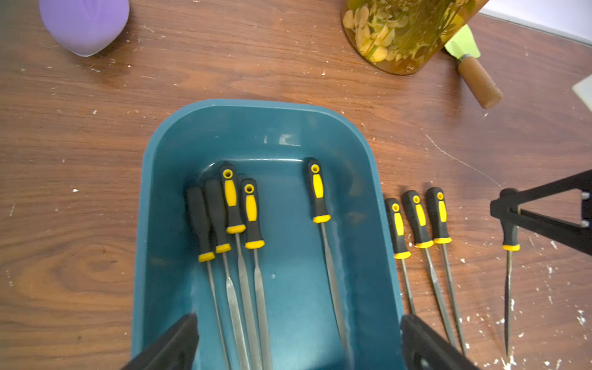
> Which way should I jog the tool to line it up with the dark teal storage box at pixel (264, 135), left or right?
left
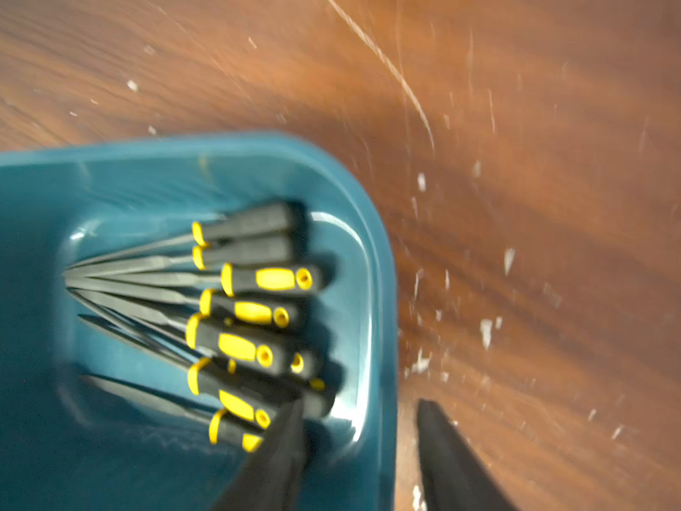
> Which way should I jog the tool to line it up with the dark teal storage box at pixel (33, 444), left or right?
left
